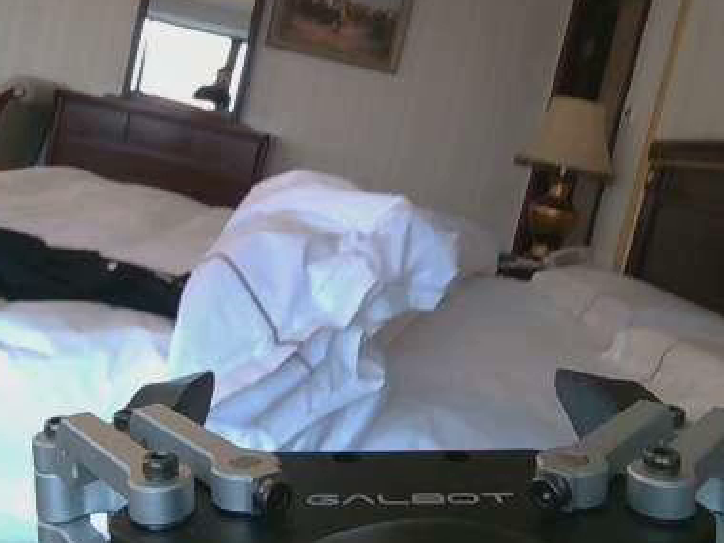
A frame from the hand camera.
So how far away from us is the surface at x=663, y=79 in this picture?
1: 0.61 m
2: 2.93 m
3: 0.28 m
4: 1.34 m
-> 2: 2.93 m
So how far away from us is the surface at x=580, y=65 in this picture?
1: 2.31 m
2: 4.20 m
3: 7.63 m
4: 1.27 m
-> 2: 4.20 m
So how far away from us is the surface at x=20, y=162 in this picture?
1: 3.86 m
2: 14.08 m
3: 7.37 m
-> 1: 3.86 m
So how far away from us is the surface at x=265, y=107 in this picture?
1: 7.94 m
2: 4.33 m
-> 2: 4.33 m
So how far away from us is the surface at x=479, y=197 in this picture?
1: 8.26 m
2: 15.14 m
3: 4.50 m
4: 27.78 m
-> 3: 4.50 m
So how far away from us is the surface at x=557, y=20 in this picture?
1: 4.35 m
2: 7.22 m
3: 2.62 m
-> 1: 4.35 m
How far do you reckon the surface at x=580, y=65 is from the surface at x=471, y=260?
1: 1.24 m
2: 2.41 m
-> 2: 2.41 m
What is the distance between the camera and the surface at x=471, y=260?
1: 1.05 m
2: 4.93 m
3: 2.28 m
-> 3: 2.28 m
